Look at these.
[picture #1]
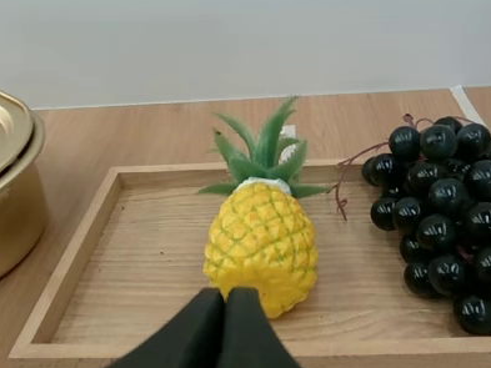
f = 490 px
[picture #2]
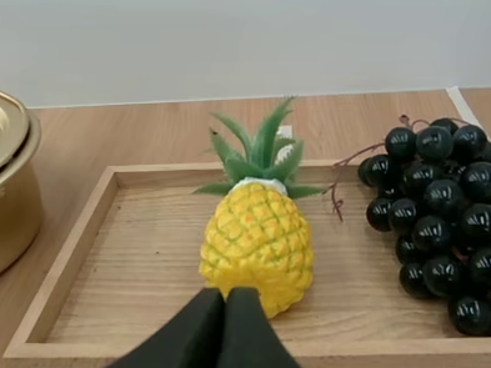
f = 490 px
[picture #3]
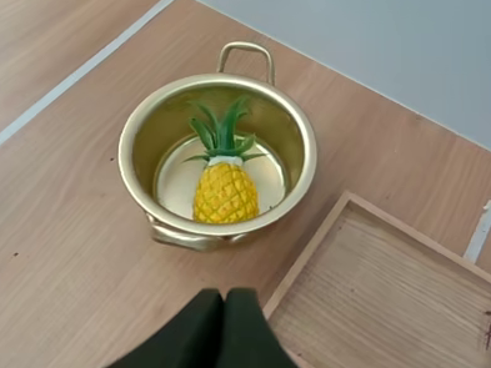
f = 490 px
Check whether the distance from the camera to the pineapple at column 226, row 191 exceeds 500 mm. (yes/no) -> no
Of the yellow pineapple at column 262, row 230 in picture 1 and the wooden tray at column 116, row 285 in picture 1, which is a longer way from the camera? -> My answer is the wooden tray.
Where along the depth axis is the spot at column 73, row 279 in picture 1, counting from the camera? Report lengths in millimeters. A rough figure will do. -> I'd say 289 mm.
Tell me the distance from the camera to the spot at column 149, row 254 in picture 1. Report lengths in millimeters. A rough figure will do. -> 308 mm from the camera.
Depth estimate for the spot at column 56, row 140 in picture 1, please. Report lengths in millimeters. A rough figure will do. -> It's 457 mm away.
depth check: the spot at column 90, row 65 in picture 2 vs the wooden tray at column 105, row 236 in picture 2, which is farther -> The spot at column 90, row 65 in picture 2, it's more distant.
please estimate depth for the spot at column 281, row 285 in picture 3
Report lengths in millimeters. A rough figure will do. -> Maybe 398 mm.
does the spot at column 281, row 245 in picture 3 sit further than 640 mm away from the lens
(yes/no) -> no
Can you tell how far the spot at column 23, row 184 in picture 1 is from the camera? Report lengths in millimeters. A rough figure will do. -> Somewhere near 305 mm.
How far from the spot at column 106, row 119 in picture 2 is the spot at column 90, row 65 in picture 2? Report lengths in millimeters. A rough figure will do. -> Best guess: 54 mm.
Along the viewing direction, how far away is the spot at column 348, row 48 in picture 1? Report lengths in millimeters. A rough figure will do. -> The depth is 445 mm.
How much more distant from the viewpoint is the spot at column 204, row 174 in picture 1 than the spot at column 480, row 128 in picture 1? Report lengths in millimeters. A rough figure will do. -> It's 69 mm deeper.
